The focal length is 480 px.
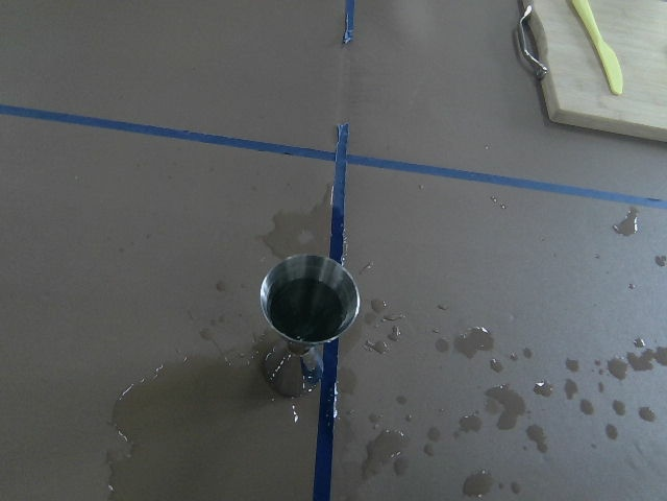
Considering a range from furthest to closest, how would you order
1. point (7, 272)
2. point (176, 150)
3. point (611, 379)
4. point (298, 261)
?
point (176, 150)
point (611, 379)
point (7, 272)
point (298, 261)

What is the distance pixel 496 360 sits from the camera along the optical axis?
35.5 cm

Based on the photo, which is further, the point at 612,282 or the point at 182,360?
the point at 612,282

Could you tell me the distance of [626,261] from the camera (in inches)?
16.51

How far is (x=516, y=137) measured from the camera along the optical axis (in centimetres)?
47.5

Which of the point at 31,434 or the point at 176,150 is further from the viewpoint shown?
the point at 176,150

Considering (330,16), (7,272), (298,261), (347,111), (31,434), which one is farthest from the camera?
(330,16)

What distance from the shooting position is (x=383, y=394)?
0.33 meters

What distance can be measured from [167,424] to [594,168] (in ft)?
1.43

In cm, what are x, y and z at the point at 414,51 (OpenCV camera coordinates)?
(8.5, -21.4, 51.4)

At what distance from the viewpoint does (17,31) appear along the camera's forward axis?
0.44 meters

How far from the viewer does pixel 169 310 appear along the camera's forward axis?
0.34 m

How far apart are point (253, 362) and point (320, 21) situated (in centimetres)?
37.3

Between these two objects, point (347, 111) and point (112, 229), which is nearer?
point (112, 229)

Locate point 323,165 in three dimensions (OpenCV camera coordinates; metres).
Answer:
(-0.009, -0.076, 0.421)

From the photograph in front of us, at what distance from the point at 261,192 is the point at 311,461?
208 mm

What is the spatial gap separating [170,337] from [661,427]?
0.35m

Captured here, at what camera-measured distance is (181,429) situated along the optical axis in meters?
0.30

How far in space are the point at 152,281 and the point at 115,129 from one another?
5.80 inches

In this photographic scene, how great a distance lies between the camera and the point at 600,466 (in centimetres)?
32.8

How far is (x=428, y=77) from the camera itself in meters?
0.50

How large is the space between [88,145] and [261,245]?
167 mm

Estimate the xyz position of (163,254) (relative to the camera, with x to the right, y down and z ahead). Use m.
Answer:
(-0.126, 0.001, 0.356)
